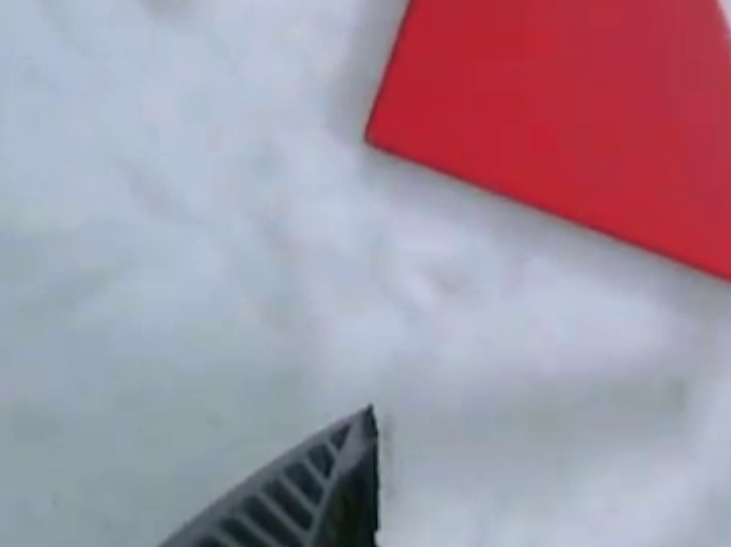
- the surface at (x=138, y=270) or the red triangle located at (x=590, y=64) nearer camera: the red triangle located at (x=590, y=64)
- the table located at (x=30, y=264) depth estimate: 14 cm
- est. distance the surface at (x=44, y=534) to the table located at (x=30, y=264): 5 cm
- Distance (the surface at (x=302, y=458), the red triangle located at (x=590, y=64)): 6 cm
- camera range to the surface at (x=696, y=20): 11 cm
